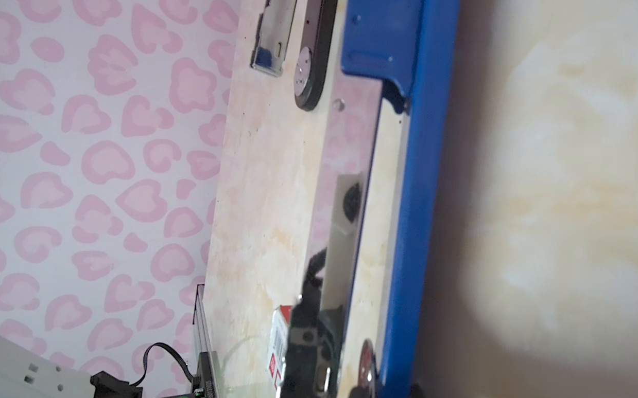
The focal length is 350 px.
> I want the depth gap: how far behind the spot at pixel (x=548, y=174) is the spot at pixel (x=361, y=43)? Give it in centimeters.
2.1 centimeters.
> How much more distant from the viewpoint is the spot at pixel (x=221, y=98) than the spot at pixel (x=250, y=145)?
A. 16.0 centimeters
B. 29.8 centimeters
B
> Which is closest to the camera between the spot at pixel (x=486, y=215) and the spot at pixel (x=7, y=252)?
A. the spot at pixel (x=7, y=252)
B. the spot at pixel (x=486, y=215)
B
